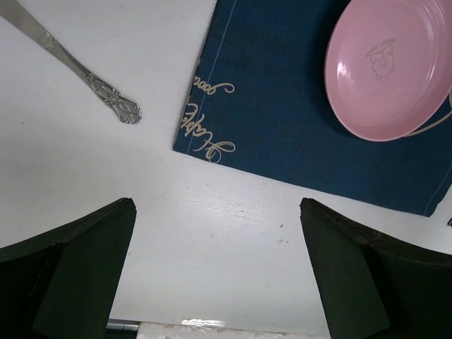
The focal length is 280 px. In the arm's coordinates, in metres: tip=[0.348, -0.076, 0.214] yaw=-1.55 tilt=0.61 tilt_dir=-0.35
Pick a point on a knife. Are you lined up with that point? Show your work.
Knife: pixel (126, 109)
Where the gripper would land if it went straight down: (183, 137)
Error right in the image ≈ -0.061 m
Error up in the image ≈ 0.034 m
Image right, in the arm's axes = (cos(yaw), sin(yaw)) = (cos(-1.55), sin(-1.55)) = (0.021, -1.000)
Image up, in the arm's axes = (-sin(yaw), cos(yaw)) = (1.000, 0.021)
Move = error right × image right + error up × image up = -0.061 × (0.021, -1.000) + 0.034 × (1.000, 0.021) = (0.033, 0.062) m
New position = tip + move = (0.348, -0.076) + (0.033, 0.062) = (0.381, -0.014) m
Length of the move = √(0.033² + 0.062²) = 0.070 m
Lined up (within 0.02 m)? 0.070 ≥ 0.02, so no
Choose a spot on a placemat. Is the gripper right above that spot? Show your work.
Placemat: pixel (258, 116)
Where the gripper would land if it went straight down: (183, 137)
Error right in the image ≈ 0.093 m
Error up in the image ≈ 0.019 m
Image right, in the arm's axes = (cos(yaw), sin(yaw)) = (cos(-1.55), sin(-1.55)) = (0.021, -1.000)
Image up, in the arm's axes = (-sin(yaw), cos(yaw)) = (1.000, 0.021)
Move = error right × image right + error up × image up = 0.093 × (0.021, -1.000) + 0.019 × (1.000, 0.021) = (0.021, -0.093) m
New position = tip + move = (0.348, -0.076) + (0.021, -0.093) = (0.369, -0.169) m
Length of the move = √(0.021² + (-0.093)²) = 0.095 m
Lined up (within 0.02 m)? 0.095 ≥ 0.02, so no
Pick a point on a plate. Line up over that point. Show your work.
Plate: pixel (388, 63)
Where the gripper would land if it went straight down: (183, 137)
Error right in the image ≈ 0.271 m
Error up in the image ≈ 0.082 m
Image right, in the arm's axes = (cos(yaw), sin(yaw)) = (cos(-1.55), sin(-1.55)) = (0.021, -1.000)
Image up, in the arm's axes = (-sin(yaw), cos(yaw)) = (1.000, 0.021)
Move = error right × image right + error up × image up = 0.271 × (0.021, -1.000) + 0.082 × (1.000, 0.021) = (0.088, -0.269) m
New position = tip + move = (0.348, -0.076) + (0.088, -0.269) = (0.436, -0.345) m
Length of the move = √(0.088² + (-0.269)²) = 0.283 m
Lined up to begin with (within 0.02 m)? 0.283 ≥ 0.02, so no
